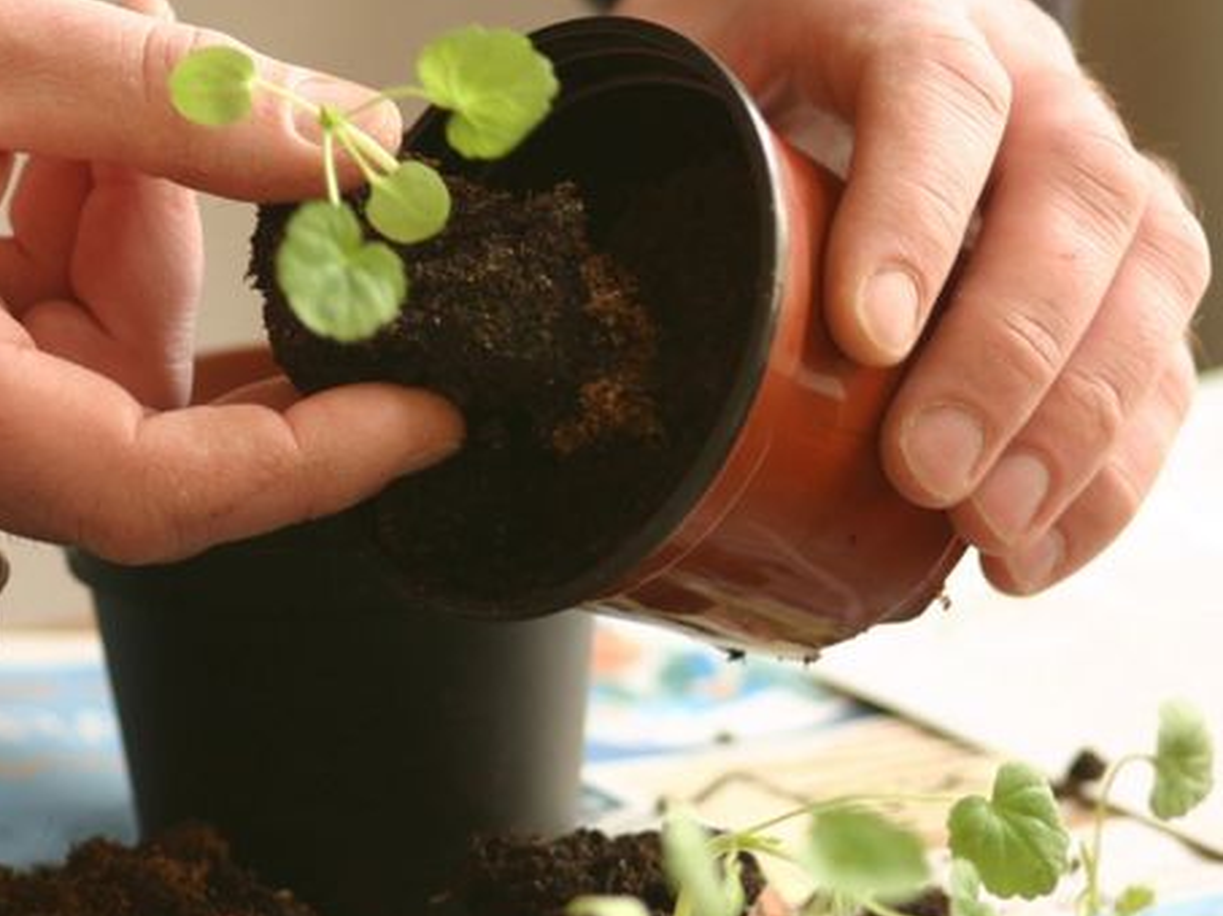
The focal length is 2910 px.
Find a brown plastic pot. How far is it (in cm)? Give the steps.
Location: (781, 395)
Endpoints: (624, 22), (813, 649)
Apparent size = sqrt((813 - 624)**2 + (649 - 22)**2) = 655 px
Actual size ~ 9.7 cm
Distance from the camera = focal length * actual size / apparent size = 2910 * 9.7 / 655 = 43.1 cm
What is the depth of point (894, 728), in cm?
61.5
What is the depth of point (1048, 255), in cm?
46.6
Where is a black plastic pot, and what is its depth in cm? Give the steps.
Location: (336, 714)
Endpoints: (103, 639), (579, 790)
Apparent size = sqrt((579 - 103)**2 + (790 - 639)**2) = 499 px
Actual size ~ 9.0 cm
Distance from the camera = focal length * actual size / apparent size = 2910 * 9.0 / 499 = 52.5 cm
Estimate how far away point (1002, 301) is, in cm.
45.8
